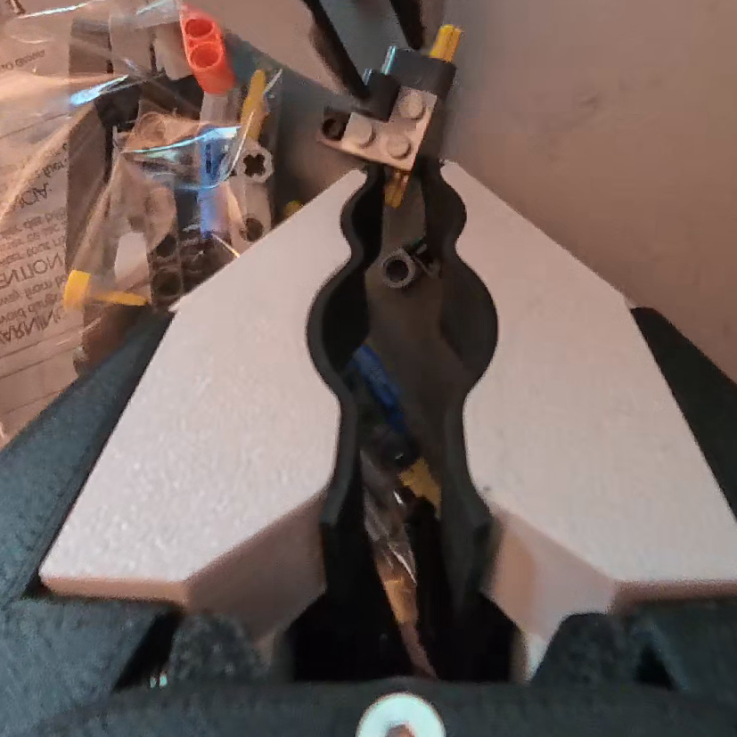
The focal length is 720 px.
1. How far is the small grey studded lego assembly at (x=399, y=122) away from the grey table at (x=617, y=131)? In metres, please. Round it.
0.05
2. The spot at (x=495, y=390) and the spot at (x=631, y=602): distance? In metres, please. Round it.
0.03
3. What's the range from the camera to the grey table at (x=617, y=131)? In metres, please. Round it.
0.15
